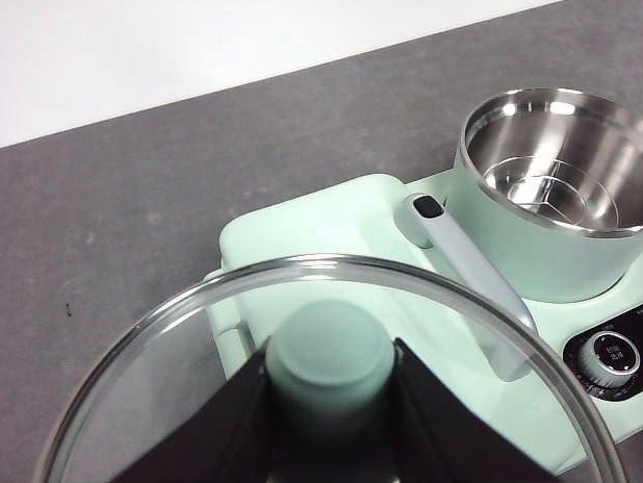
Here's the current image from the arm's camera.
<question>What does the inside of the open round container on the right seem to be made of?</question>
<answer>It seems to be made of shiny metal, such as stainless steel.</answer>
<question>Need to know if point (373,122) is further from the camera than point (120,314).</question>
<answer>yes</answer>
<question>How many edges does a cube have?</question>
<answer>A cube has twelve edges.</answer>
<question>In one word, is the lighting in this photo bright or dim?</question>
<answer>Bright</answer>
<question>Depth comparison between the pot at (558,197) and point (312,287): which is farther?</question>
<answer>Of the pot at (558,197) and point (312,287), the more remote from the camera is the pot at (558,197).</answer>
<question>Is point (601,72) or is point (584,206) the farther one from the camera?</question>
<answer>Comparing point (601,72) with point (584,206), the object at greater depth is point (601,72).</answer>
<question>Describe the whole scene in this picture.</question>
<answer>A pale green kitchen appliance with a control knob sits on a dark grey surface, with an open, empty pot at its right end. In the foreground is a clear, round lid with a metal rim and a pale green knob, and dark gripper fingers are around the knob. A plain white area fills the top left of the view.</answer>
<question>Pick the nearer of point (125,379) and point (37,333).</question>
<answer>Of point (125,379) and point (37,333), the lower depth value goes to point (125,379).</answer>
